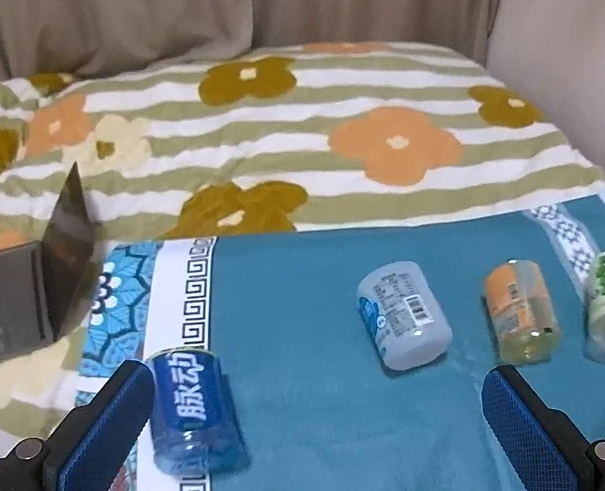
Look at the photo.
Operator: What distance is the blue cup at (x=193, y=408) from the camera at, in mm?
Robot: 252 mm
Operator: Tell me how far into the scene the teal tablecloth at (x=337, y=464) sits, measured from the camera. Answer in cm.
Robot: 27.6 cm
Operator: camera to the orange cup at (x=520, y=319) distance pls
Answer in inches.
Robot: 11.6 in
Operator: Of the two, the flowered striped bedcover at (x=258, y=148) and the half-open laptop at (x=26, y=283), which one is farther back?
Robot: The flowered striped bedcover
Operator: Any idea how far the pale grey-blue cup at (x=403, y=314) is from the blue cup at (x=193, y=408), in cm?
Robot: 17.1 cm
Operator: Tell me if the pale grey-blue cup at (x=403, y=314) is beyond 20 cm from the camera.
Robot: Yes
